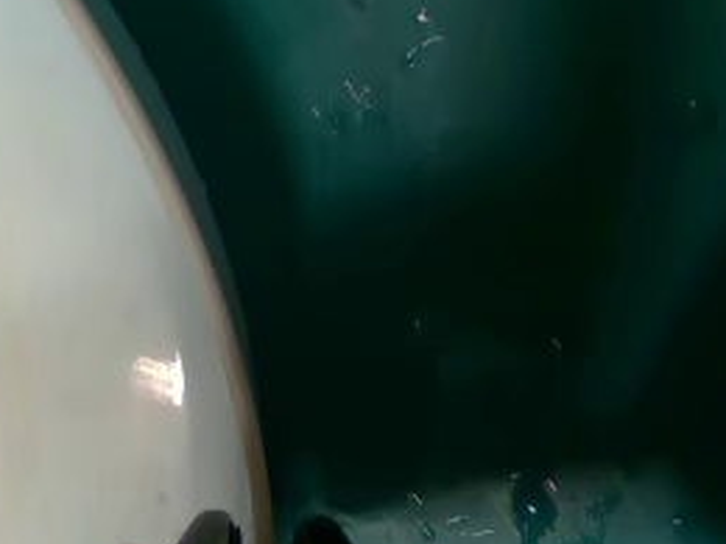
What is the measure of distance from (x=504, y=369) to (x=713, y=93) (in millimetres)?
33

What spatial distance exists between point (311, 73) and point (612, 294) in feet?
0.118

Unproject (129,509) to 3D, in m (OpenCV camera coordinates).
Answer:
(-0.028, 0.028, 0.107)

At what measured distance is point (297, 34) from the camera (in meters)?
0.086

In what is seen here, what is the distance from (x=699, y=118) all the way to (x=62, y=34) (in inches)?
2.30

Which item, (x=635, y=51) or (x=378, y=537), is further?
(x=378, y=537)

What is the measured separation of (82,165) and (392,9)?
34 millimetres

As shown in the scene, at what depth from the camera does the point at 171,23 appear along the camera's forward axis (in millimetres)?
84

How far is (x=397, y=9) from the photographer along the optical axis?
0.084 metres

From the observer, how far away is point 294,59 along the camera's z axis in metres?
0.088

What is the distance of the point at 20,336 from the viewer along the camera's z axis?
0.099 meters

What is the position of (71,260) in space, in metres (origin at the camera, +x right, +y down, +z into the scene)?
(-0.031, -0.001, 0.093)

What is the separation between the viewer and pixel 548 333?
0.093 metres

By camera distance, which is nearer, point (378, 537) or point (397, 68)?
point (397, 68)

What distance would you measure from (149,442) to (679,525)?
2.25 inches

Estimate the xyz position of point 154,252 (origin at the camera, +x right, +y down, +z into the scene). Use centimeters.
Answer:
(-2.1, -0.2, 9.2)

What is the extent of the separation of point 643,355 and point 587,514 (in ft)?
0.066

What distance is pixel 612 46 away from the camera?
0.081m

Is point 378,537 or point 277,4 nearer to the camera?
point 277,4

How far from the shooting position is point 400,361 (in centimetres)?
9.8

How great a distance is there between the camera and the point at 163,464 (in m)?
0.103
